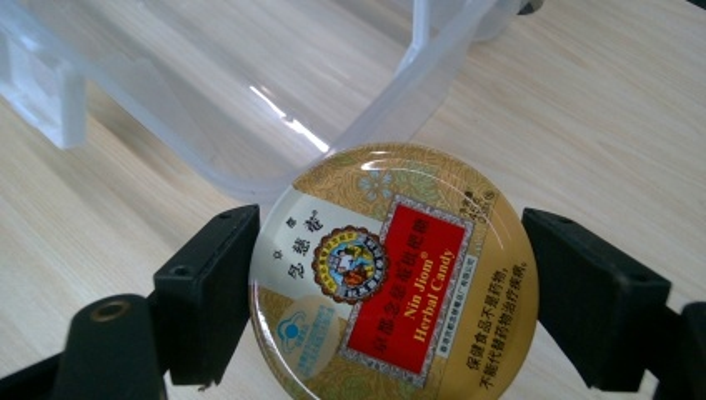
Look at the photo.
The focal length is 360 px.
Input: Which one is more distant from the lens: the spot at (265, 165) or the spot at (410, 247)?
A: the spot at (265, 165)
B: the spot at (410, 247)
Output: A
Input: Tell me if the round candy tin at (393, 270) is beyond 6 centimetres from the camera.
A: Yes
B: No
Output: A
Input: Tell me how far into the scene the spot at (97, 39) sits, measured from the camera.
A: 45 centimetres
B: 28 centimetres
Output: B
Input: How much extra distance from the camera does the spot at (69, 64) have compared with the spot at (405, 379)?
A: 9 centimetres
B: 4 centimetres
Output: A
Input: How much farther from the viewer is the spot at (192, 65) than the spot at (95, 292)?
A: 2 centimetres
B: 3 centimetres
C: 6 centimetres
Output: C
